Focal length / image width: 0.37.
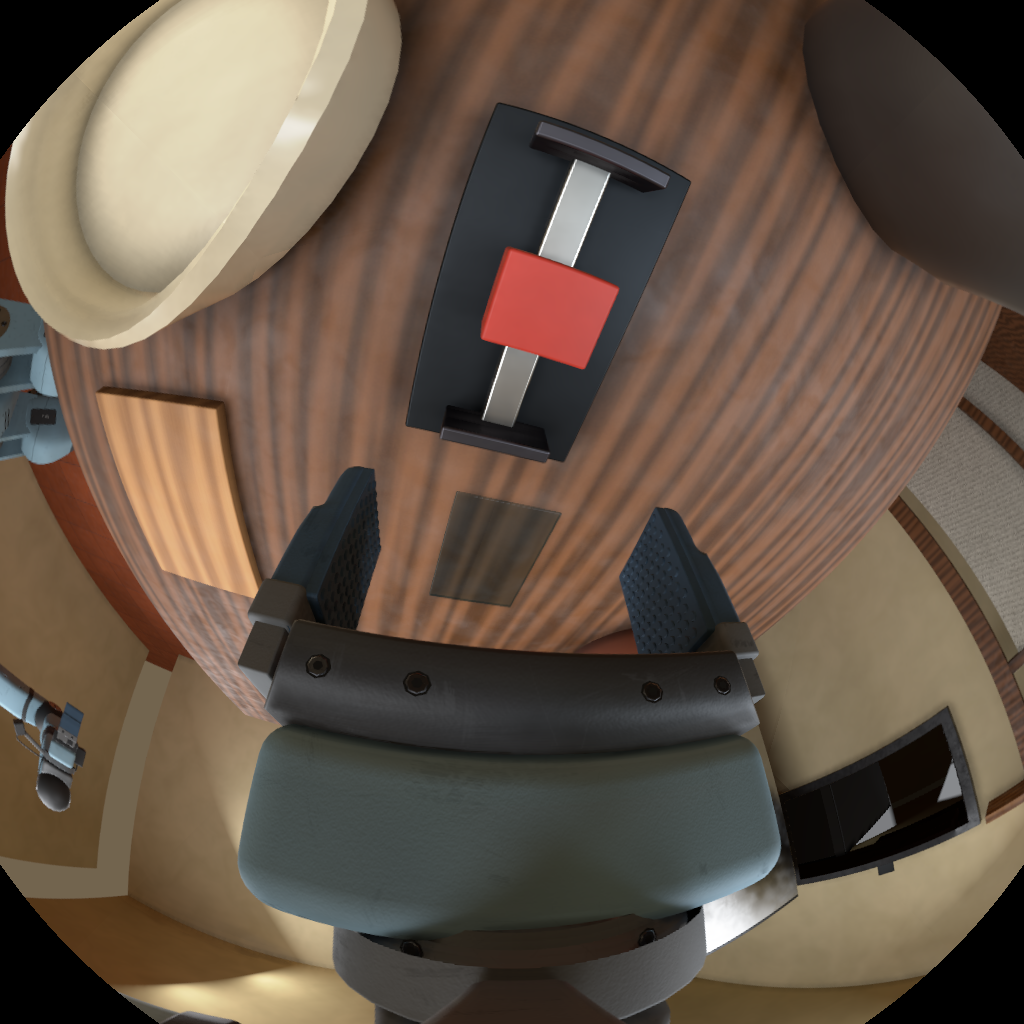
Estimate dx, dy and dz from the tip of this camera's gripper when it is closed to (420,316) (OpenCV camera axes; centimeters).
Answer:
(-6.1, -13.7, 9.1)

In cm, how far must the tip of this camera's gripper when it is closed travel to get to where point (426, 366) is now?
14.3

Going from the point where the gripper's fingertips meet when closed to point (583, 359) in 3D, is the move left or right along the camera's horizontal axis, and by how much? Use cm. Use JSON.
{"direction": "right", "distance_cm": 3.6}

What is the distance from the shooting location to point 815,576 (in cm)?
48.1

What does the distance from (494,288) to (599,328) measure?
0.180 ft

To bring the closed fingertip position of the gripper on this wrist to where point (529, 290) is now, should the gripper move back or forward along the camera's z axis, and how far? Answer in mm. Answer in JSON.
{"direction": "forward", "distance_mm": 21}

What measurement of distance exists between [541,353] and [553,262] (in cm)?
4.6

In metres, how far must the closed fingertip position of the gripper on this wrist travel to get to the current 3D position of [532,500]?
0.207

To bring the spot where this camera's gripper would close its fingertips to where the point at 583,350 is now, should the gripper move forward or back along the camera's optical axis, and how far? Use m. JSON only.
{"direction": "forward", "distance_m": 0.042}

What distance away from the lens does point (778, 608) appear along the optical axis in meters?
0.535

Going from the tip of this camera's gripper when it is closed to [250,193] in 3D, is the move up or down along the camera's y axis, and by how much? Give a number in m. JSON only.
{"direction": "up", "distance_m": 0.137}

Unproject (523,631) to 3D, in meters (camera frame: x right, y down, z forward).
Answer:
(0.016, 0.163, 0.494)

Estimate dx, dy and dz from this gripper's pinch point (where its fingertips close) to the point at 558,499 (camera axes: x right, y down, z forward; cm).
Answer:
(4.2, -1.8, 20.7)

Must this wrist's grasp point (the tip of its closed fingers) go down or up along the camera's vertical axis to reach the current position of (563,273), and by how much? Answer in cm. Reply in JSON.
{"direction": "up", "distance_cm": 11.6}

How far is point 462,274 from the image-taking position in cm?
18.3

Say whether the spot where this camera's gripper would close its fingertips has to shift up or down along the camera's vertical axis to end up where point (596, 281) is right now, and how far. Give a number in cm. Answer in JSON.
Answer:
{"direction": "up", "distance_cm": 11.4}

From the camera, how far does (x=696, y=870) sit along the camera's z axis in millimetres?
34

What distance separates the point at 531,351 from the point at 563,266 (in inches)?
1.80

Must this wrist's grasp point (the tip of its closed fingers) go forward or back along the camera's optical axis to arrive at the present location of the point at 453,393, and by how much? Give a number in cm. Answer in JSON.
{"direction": "forward", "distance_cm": 10.3}

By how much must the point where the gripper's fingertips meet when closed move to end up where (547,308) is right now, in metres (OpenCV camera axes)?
(0.017, -0.102, 0.027)
